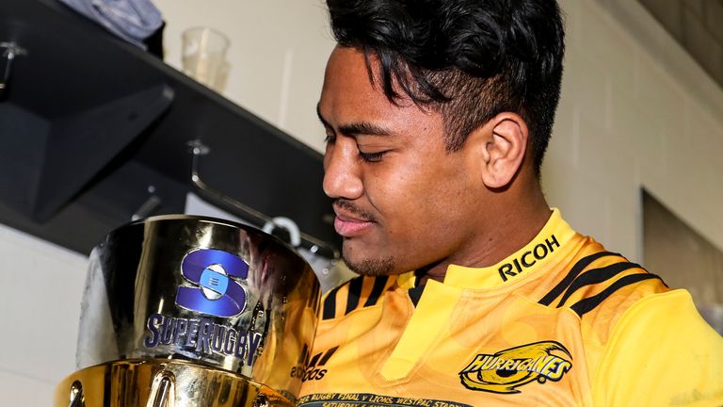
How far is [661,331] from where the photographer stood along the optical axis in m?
0.94

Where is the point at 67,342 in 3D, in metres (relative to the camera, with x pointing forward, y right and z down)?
(1.38, -0.38, 0.18)

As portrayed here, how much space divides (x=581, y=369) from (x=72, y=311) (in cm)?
73

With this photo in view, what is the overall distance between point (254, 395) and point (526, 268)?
0.34 meters

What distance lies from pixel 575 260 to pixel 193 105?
548mm

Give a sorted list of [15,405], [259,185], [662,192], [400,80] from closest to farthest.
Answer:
[400,80]
[15,405]
[259,185]
[662,192]

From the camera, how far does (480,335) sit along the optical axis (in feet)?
3.46

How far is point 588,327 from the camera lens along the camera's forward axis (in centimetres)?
98

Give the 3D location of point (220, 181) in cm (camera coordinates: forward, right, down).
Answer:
(157, -21, -3)

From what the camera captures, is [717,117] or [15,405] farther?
[717,117]

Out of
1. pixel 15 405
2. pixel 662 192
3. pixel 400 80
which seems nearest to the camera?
pixel 400 80

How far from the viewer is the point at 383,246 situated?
3.59 ft

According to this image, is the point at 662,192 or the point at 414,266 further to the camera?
the point at 662,192

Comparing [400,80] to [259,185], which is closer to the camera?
[400,80]

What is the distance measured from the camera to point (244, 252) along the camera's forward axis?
3.12 ft

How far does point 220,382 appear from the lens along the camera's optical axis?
0.90 m

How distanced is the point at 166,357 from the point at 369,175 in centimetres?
29

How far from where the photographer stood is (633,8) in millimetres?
2730

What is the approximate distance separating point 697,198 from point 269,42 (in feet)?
5.18

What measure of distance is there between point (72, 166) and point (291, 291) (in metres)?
0.53

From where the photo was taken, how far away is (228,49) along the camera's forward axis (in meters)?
1.60

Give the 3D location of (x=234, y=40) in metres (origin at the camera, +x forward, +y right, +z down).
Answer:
(1.68, -0.20, -0.26)

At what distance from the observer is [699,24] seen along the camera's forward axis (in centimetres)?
319
